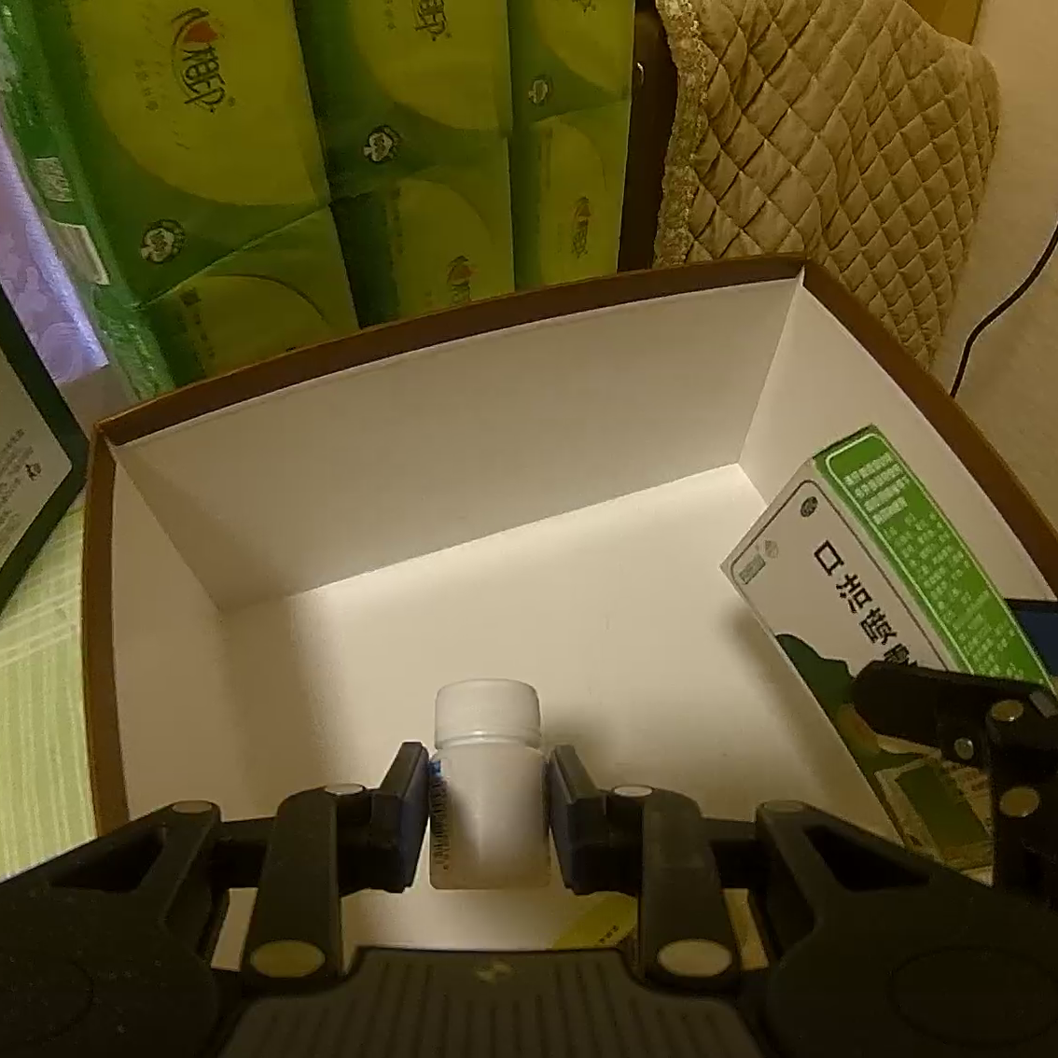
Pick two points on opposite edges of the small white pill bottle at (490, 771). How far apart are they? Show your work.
Physical size ≈ 4.3 cm
Edges: (490, 679), (490, 889)
Size in the image = 889 - 679 = 210 px
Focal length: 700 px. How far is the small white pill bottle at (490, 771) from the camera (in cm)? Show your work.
Depth = focal length · physical size / size in the image = 700 · 4.3 / 210 = 14.3 cm
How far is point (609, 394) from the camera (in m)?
0.226
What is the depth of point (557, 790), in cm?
12.6
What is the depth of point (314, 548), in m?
0.234
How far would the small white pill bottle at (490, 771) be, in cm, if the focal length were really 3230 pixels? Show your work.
Depth = focal length · physical size / size in the image = 3230 · 4.3 / 210 = 66.1 cm
